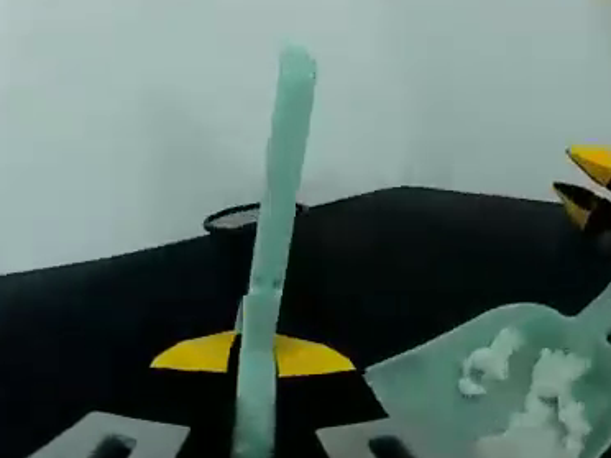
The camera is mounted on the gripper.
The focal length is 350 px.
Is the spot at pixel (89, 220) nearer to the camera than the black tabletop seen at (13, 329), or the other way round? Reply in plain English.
That's the black tabletop seen at (13, 329).

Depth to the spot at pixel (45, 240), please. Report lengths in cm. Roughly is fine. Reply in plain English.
About 47 cm from the camera.

